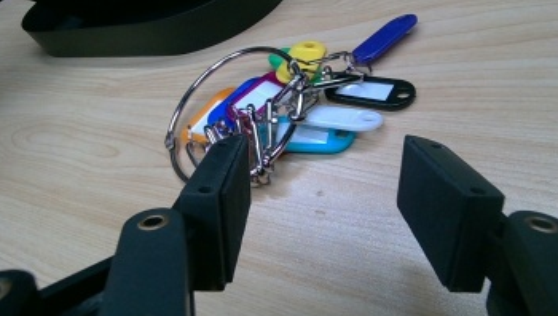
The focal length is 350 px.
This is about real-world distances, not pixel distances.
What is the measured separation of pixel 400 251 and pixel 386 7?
0.544 ft

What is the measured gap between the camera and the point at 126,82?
0.269 metres

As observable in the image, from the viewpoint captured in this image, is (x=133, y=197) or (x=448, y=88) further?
(x=133, y=197)

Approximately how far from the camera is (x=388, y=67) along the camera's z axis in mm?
184

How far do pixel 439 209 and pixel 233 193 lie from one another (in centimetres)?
4.8

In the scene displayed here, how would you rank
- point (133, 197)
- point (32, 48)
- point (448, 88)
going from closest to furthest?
point (448, 88) < point (133, 197) < point (32, 48)

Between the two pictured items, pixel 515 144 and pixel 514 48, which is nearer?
pixel 515 144

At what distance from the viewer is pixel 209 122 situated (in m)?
0.195

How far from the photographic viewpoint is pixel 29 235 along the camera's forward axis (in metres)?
0.196

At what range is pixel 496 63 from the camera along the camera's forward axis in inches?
6.36

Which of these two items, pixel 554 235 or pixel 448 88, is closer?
pixel 554 235

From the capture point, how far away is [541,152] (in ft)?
0.420

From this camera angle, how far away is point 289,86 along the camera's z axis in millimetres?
169

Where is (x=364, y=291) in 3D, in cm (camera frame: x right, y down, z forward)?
(3.0, 4.6, 12.0)

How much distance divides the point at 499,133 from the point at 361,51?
0.084 m

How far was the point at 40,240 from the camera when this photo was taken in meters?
0.190

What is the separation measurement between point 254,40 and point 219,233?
0.199 metres

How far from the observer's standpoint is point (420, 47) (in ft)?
0.610

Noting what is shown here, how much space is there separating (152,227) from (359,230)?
0.087m

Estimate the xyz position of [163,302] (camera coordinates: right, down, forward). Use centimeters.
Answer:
(-1.6, 2.1, 5.1)

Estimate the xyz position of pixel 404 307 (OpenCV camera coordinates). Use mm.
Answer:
(41, 49, 113)

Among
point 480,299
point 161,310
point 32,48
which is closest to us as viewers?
point 161,310
